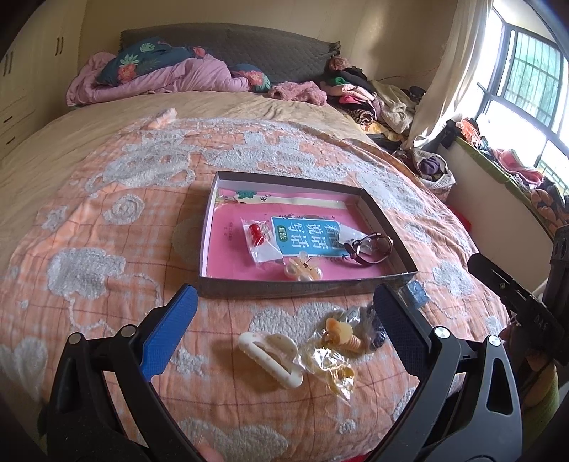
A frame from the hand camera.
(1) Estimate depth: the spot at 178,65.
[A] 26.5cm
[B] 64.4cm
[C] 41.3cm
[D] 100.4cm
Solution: [D] 100.4cm
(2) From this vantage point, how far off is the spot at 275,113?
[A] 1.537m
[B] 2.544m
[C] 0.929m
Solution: [C] 0.929m
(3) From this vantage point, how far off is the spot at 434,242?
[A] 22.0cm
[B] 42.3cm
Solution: [B] 42.3cm
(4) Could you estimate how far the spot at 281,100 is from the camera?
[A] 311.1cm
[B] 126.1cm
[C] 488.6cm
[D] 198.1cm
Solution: [B] 126.1cm
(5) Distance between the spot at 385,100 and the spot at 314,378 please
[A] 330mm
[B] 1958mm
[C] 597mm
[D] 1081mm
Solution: [B] 1958mm
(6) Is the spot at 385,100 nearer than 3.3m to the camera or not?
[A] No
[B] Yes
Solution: [B] Yes
